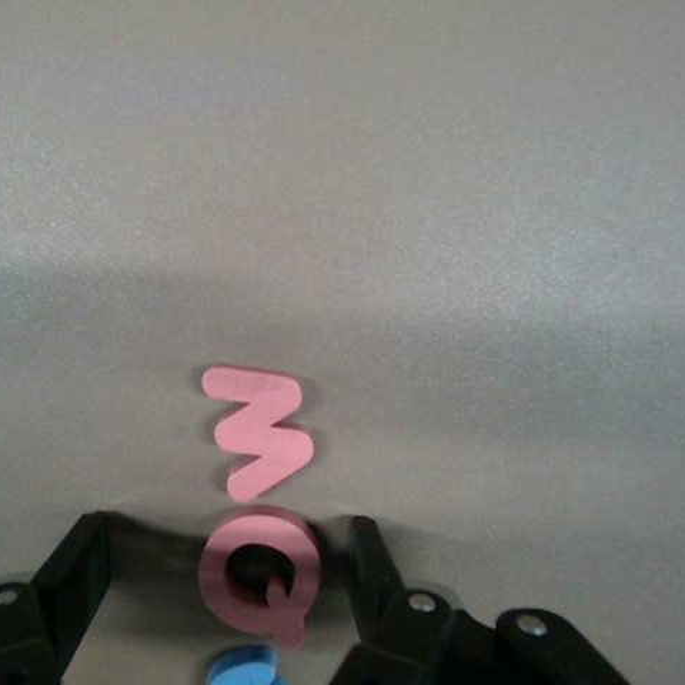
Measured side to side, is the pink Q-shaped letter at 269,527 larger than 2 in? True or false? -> False.
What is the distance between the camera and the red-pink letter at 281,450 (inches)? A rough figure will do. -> I'd say 6 in.
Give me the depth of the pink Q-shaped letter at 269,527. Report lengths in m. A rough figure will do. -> I'd estimate 0.14 m.
